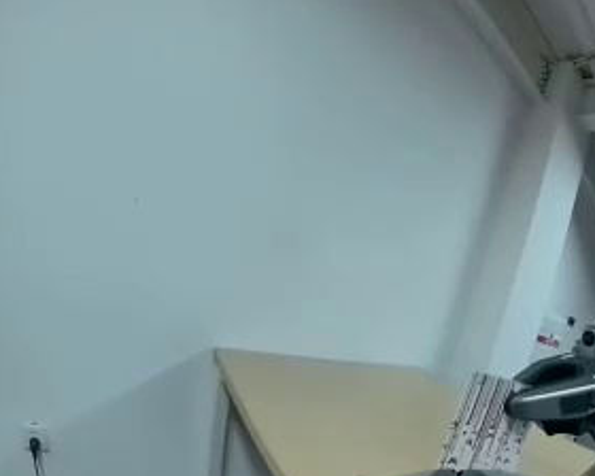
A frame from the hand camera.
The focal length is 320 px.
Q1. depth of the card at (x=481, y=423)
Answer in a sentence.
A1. Its depth is about 0.22 m.

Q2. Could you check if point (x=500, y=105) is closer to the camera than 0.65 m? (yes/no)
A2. No

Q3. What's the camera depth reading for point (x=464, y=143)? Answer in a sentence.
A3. It's about 1.40 m away.

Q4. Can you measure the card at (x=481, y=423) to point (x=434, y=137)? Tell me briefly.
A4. Around 1.35 m.

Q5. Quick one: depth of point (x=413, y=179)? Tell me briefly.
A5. Depth: 1.31 m.

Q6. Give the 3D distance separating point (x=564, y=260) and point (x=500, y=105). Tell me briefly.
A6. Around 1.35 m, point to point.

